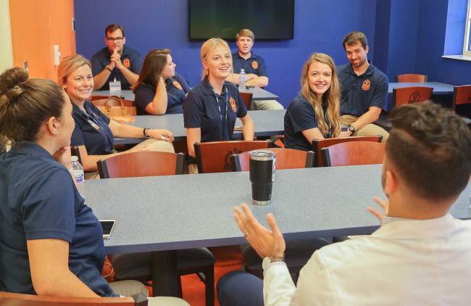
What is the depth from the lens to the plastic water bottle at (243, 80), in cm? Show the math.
Edges: (242, 68), (242, 91)
Real size parallel to the image plane: about 25.5 cm
Apparent size = 91 - 68 = 23 px
Focal length: about 560 px
Distance from the camera = focal length * real size / apparent size = 560 * 25.5 / 23 = 620.9 cm
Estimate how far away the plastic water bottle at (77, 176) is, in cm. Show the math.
Edges: (75, 155), (83, 197)
Real size parallel to the image plane: about 18.8 cm
Apparent size = sqrt((83 - 75)^2 + (197 - 155)^2) = 43 px
Distance from the camera = focal length * real size / apparent size = 560 * 18.8 / 43 = 244.8 cm
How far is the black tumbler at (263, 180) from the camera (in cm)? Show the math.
Edges: (262, 150), (262, 205)
Real size parallel to the image plane: about 22.2 cm
Apparent size = 205 - 150 = 55 px
Distance from the camera = focal length * real size / apparent size = 560 * 22.2 / 55 = 226.0 cm
